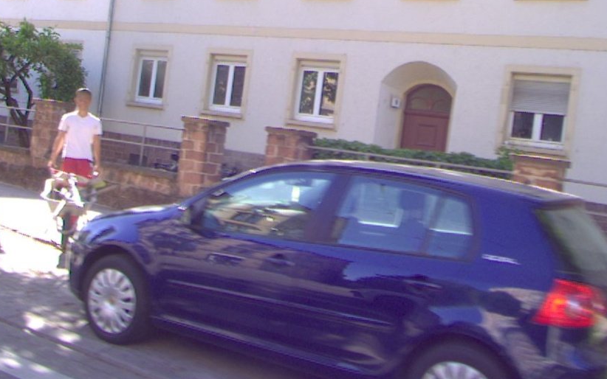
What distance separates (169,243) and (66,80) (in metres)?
15.1

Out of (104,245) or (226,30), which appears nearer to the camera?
(104,245)

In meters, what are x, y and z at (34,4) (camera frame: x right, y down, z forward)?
(-8.45, -5.62, 22.97)

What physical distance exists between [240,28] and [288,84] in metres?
2.12

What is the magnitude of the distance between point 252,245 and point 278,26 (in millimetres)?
13875

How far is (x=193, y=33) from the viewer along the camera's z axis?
19308 millimetres

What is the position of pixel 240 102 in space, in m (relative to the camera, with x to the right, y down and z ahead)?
(-1.80, -2.41, 21.00)

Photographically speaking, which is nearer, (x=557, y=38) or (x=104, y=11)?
(x=557, y=38)

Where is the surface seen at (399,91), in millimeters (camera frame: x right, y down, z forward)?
(2217, -2164, 16563)

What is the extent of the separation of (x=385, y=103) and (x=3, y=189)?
8.11m

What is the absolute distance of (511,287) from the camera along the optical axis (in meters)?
3.80

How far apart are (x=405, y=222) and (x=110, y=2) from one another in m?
18.2

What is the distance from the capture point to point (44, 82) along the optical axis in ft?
60.2

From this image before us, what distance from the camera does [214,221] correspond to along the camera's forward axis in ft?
16.1

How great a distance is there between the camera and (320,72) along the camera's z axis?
57.1 feet

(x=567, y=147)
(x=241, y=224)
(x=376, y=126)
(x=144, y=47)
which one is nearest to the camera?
(x=241, y=224)

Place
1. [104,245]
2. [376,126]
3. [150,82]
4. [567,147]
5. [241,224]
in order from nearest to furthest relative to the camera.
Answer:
[241,224] < [104,245] < [567,147] < [376,126] < [150,82]

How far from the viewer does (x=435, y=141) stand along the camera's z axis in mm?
16281

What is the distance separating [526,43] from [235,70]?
301 inches

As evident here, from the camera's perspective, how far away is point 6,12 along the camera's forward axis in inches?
934

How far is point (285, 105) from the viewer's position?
17695mm

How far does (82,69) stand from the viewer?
2158 cm

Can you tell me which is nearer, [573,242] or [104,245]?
[573,242]
